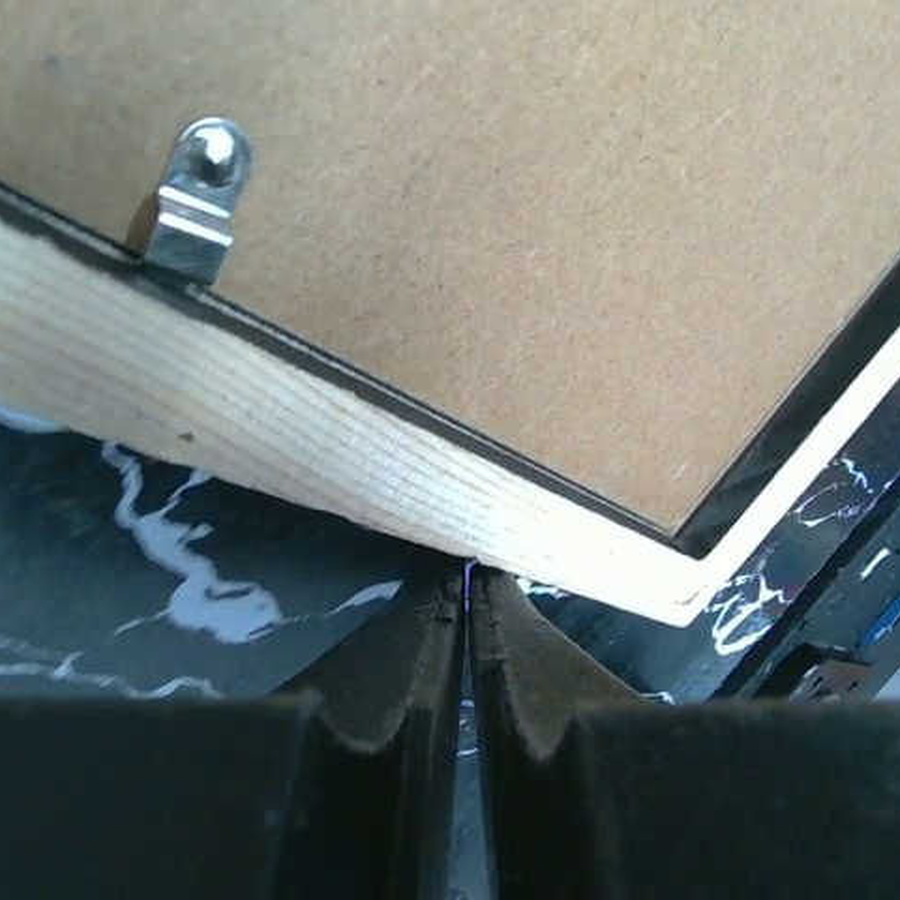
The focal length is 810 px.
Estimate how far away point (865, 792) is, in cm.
3.1
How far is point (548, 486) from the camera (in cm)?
15.1
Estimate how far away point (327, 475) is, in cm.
11.8
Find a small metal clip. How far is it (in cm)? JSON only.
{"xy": [182, 239], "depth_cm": 9.2}
